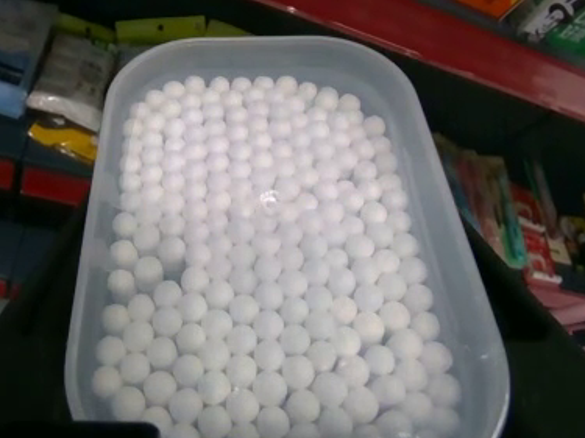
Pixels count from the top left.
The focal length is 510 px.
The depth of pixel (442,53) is forty-five centimetres.
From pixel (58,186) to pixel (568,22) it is sixty centimetres.
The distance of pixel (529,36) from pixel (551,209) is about seventy-four centimetres.
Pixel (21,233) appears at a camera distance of ninety-nine centimetres.
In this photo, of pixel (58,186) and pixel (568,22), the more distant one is pixel (58,186).
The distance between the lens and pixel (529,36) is forty-seven centimetres.
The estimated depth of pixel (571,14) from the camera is forty-six centimetres.
